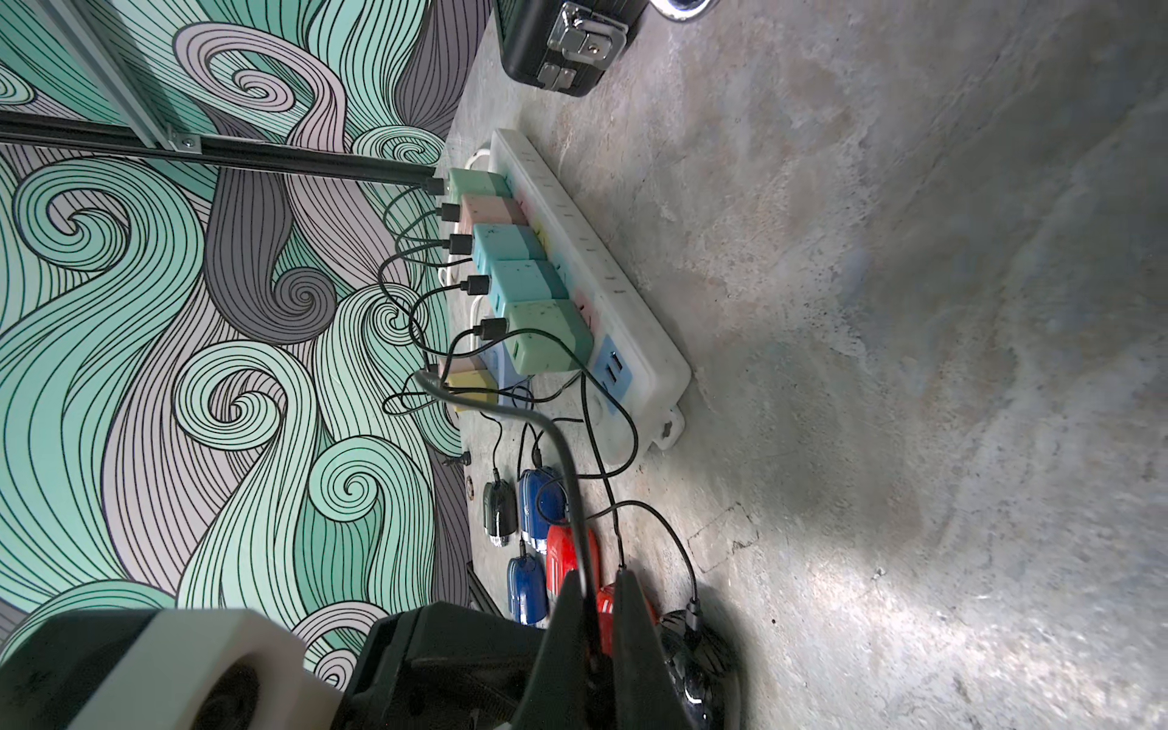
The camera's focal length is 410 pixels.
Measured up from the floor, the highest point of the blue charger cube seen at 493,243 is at eight centimetres.
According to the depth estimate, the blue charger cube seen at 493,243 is twenty-eight centimetres from the camera.
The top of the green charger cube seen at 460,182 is eight centimetres above the floor.
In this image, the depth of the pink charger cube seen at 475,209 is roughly thirty centimetres.
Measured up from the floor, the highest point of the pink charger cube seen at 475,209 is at eight centimetres.
